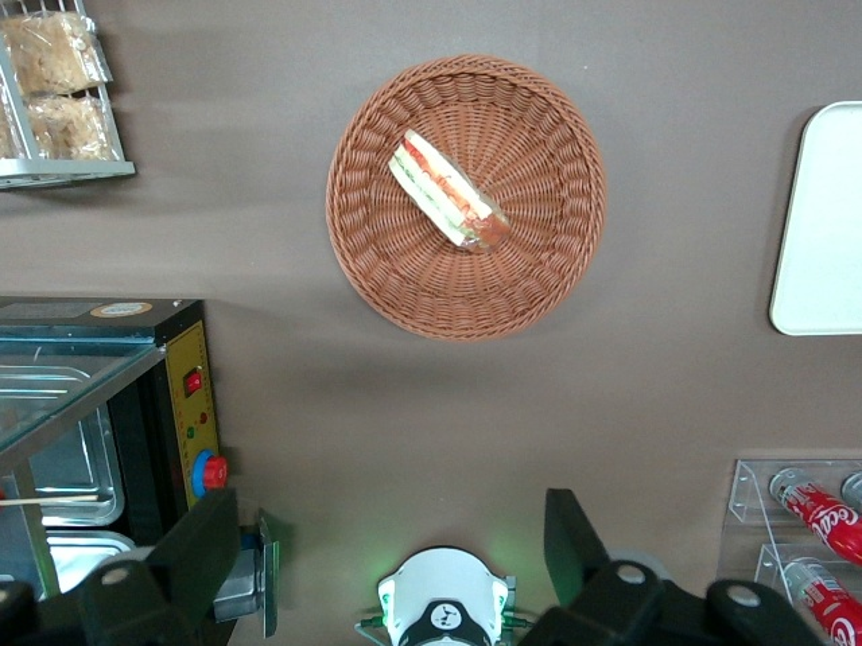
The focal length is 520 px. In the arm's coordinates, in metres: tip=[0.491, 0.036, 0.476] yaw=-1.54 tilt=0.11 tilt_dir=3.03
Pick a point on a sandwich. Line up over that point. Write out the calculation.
Sandwich: at (445, 189)
Going straight down, the gripper lands at: (427, 265)
Offset right in the image ≈ 0.020 m
Offset up in the image ≈ 0.087 m
Image right, in the arm's axes = (cos(yaw), sin(yaw)) = (cos(-1.54), sin(-1.54)) = (0.031, -1.000)
Image up, in the arm's axes = (-sin(yaw), cos(yaw)) = (1.000, 0.031)
Move = offset right × image right + offset up × image up = 0.020 × (0.031, -1.000) + 0.087 × (1.000, 0.031) = (0.088, -0.017) m
Goal = tip + move = (0.491, 0.036) + (0.088, -0.017) = (0.579, 0.019) m
Length of the move = √(0.088² + (-0.017)²) = 0.090 m
Lined up already (within 0.02 m)? 0.090 ≥ 0.02, so no
